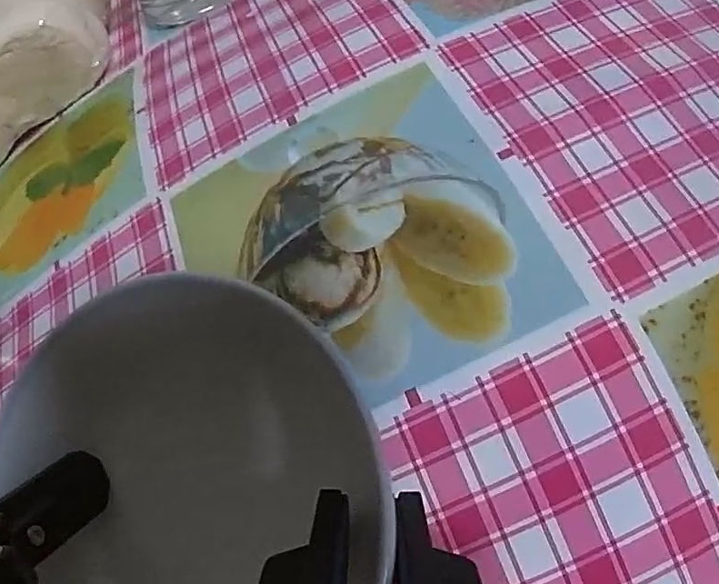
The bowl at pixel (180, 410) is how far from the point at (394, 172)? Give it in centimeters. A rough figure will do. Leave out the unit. 10
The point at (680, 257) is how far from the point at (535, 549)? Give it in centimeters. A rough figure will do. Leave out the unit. 9
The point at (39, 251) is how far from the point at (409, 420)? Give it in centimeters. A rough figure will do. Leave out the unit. 20
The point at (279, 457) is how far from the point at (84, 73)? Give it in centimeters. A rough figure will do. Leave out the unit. 26
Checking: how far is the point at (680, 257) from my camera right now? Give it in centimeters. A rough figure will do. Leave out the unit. 14
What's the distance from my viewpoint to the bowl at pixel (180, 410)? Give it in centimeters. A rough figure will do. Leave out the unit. 15
